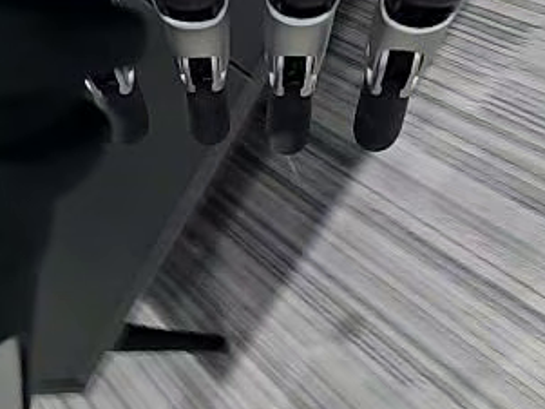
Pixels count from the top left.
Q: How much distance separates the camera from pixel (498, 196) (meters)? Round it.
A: 0.65 meters.
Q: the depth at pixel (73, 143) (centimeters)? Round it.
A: 8 centimeters.
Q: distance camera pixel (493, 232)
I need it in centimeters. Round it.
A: 64 centimeters.
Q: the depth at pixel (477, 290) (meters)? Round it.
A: 0.63 meters.
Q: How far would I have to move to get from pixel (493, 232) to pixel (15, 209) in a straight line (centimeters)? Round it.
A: 63 centimeters.
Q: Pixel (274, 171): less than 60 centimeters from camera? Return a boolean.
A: False
